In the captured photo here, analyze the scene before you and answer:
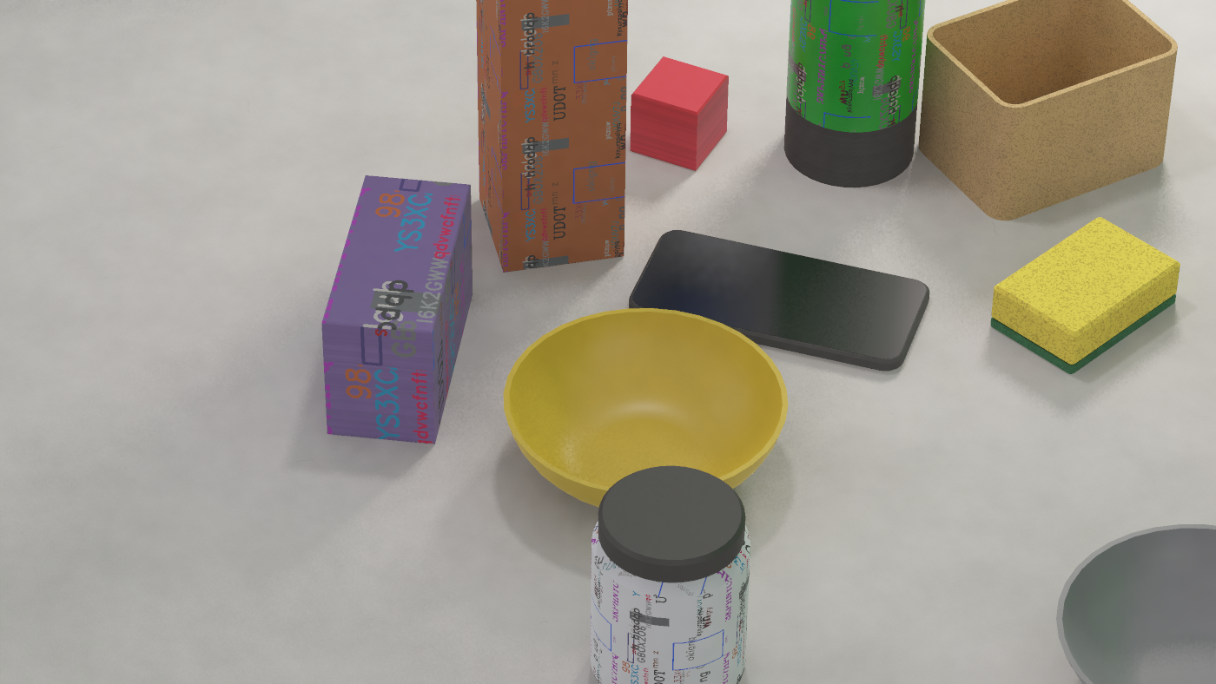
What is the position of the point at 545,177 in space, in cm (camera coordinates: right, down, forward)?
(-3.5, -9.1, 212.2)

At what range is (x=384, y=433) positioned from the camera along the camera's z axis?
2.05 metres

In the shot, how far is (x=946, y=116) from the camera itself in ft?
7.25

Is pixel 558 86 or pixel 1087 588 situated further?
pixel 558 86

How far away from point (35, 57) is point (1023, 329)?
630mm

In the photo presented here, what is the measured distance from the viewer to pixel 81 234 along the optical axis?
85.93 inches

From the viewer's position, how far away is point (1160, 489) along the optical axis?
202.7cm

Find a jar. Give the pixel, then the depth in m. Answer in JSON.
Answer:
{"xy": [670, 580], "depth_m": 1.834}

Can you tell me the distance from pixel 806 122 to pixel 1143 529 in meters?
0.34

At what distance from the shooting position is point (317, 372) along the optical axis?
2.09 metres

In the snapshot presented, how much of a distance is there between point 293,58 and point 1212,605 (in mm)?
687

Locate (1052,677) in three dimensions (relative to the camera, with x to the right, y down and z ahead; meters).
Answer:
(0.222, 0.167, 1.919)

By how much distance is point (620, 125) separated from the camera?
211.1 cm

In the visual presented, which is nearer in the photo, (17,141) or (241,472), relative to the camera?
(241,472)

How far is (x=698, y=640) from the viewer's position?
1.86 m

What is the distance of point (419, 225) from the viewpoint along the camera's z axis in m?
2.06

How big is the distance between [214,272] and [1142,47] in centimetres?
55.0

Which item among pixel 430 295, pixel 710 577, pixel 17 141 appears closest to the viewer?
pixel 710 577

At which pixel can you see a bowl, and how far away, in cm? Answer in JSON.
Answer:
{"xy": [643, 399], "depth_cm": 206.8}
